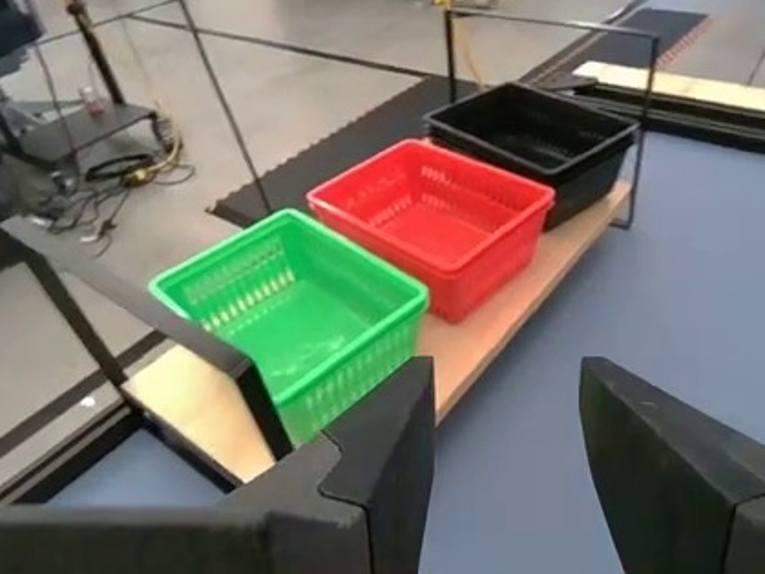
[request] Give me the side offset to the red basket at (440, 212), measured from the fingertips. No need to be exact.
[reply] 0.02 m left.
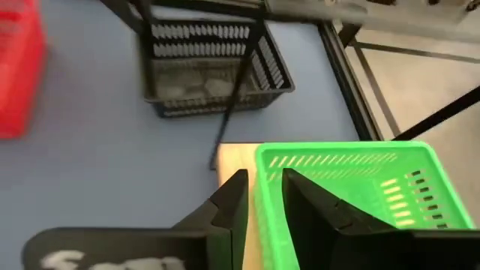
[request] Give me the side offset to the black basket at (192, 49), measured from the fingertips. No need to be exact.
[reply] 0.07 m left.
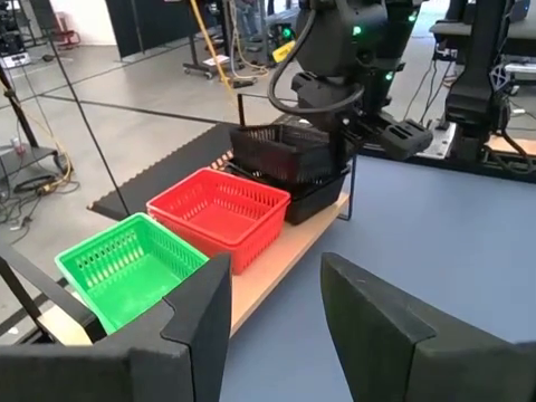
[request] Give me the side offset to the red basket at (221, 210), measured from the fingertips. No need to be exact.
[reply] 0.05 m left.
